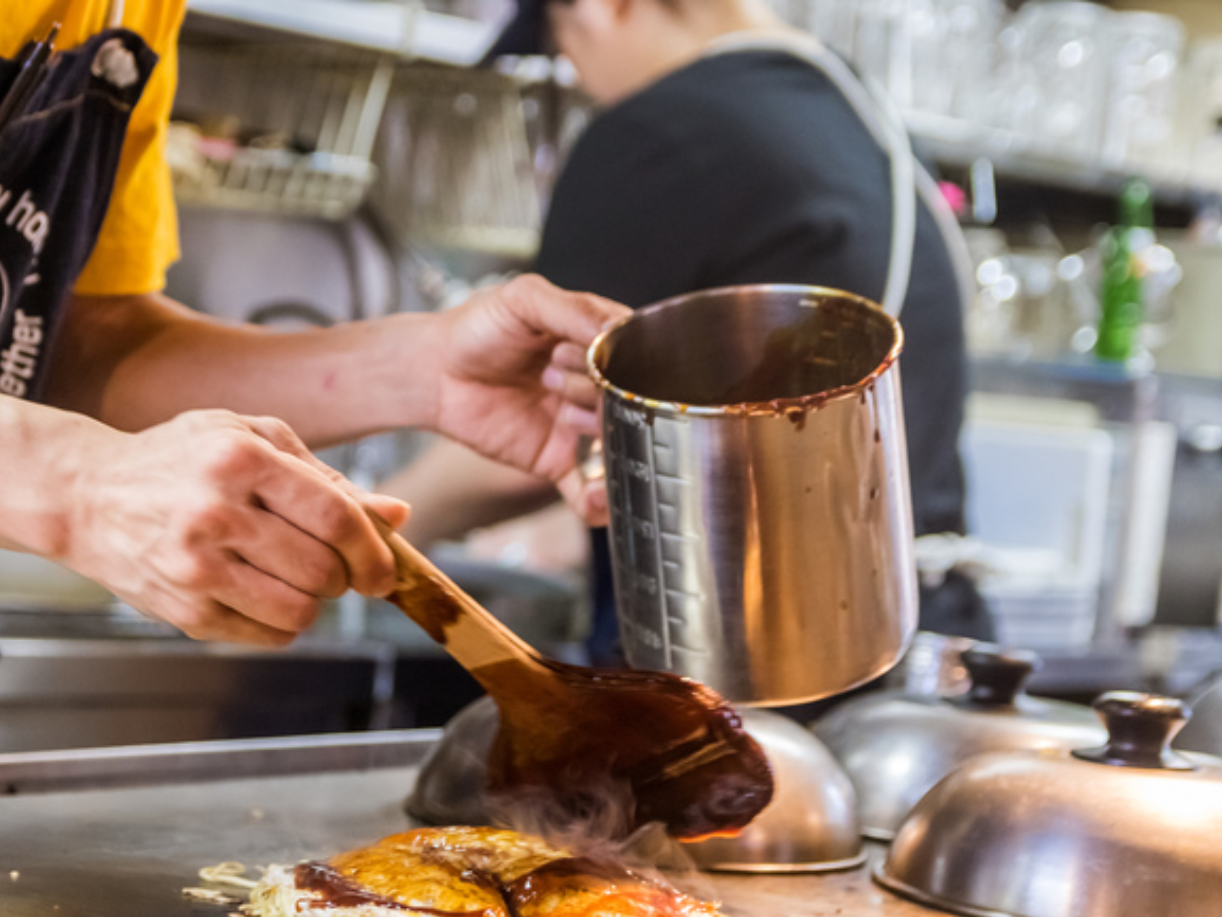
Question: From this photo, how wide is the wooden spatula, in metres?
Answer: The real-world width of the wooden spatula is close to 0.07 m.

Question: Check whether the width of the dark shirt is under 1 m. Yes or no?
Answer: Yes.

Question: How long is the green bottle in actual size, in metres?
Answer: Judging from the image, the green bottle is about 0.22 m long.

